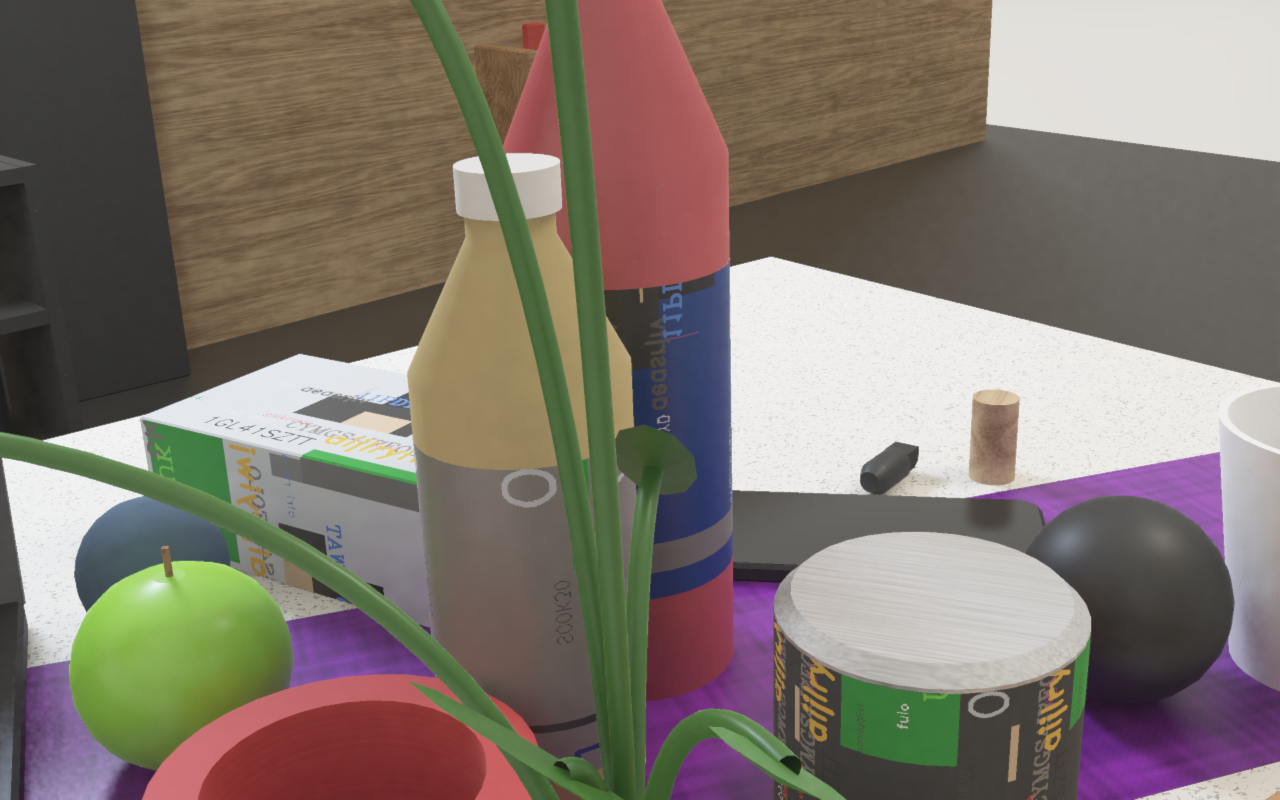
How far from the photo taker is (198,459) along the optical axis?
596mm

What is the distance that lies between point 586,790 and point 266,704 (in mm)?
219

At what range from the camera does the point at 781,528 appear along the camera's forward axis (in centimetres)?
60.8

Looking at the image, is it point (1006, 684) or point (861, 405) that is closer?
point (1006, 684)

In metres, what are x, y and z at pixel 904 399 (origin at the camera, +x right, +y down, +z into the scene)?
(0.144, 0.000, 0.776)

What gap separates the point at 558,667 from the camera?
418 millimetres

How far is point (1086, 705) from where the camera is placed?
48.7 centimetres

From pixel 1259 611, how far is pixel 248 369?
2.86 m

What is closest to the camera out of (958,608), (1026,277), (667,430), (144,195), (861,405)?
(958,608)

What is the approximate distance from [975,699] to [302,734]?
0.20 meters

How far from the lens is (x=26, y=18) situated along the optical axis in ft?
8.89

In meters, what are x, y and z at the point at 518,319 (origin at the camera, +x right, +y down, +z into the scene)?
(-0.033, -0.022, 0.392)

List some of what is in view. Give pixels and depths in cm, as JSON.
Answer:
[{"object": "ball", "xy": [1141, 594], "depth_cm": 45.1}, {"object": "plug", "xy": [889, 467], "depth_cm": 65.3}]

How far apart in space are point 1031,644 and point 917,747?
3.4cm

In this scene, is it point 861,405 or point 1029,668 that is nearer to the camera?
point 1029,668

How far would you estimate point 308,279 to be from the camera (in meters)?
3.47

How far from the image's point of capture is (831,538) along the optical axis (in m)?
0.60

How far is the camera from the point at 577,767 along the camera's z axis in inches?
8.81
